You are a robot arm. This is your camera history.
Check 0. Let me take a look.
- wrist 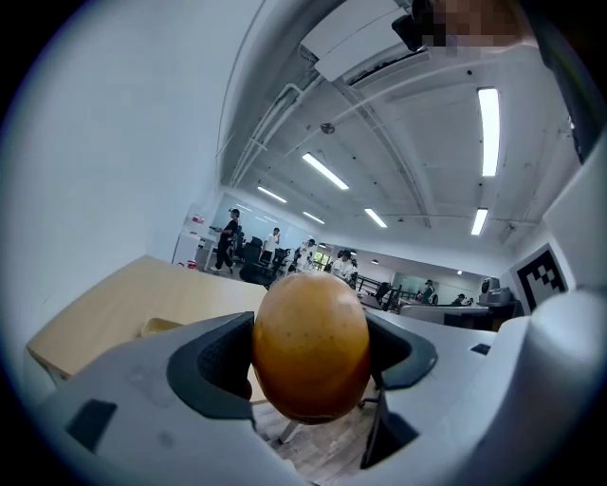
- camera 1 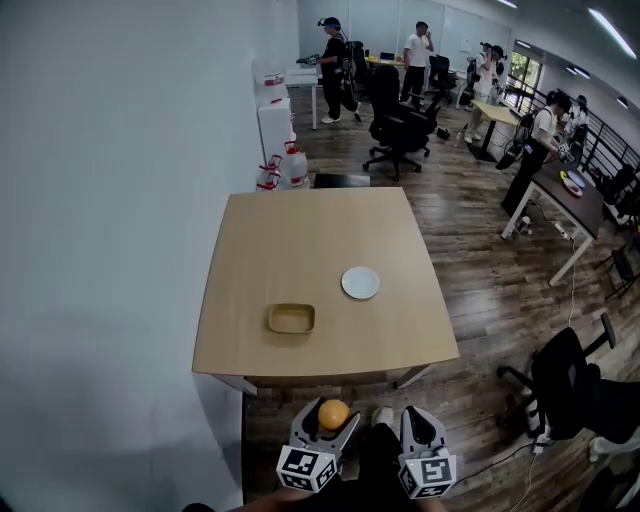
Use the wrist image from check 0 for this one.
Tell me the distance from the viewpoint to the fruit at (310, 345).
0.07 m
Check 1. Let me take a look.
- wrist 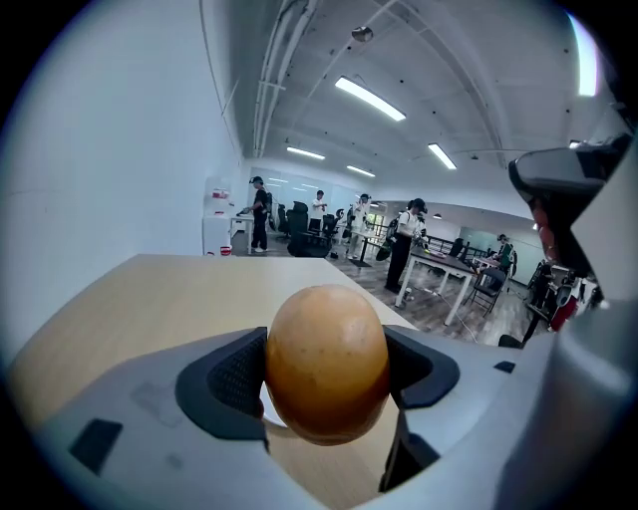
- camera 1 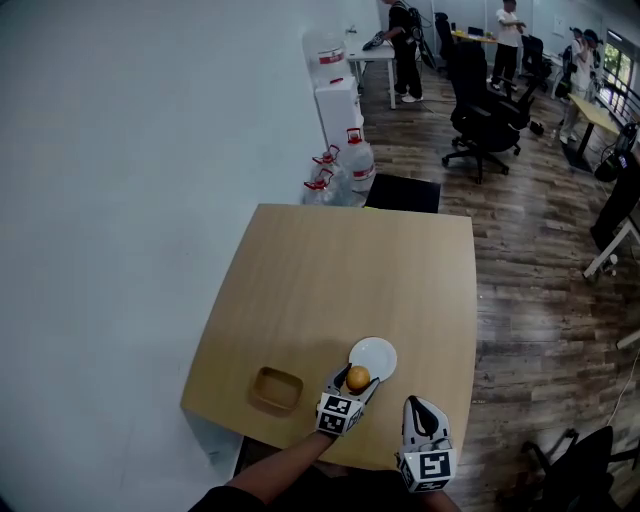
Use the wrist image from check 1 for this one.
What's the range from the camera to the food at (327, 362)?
0.07 m
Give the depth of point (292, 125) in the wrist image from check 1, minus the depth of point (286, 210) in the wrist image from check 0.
-1.98 m
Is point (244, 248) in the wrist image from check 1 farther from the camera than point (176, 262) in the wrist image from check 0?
yep
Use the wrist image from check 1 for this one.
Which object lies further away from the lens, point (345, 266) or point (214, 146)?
point (345, 266)
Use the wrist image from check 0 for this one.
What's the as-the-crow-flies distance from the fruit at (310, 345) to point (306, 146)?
3.64 m
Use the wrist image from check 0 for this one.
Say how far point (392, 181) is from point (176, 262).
4.37 m
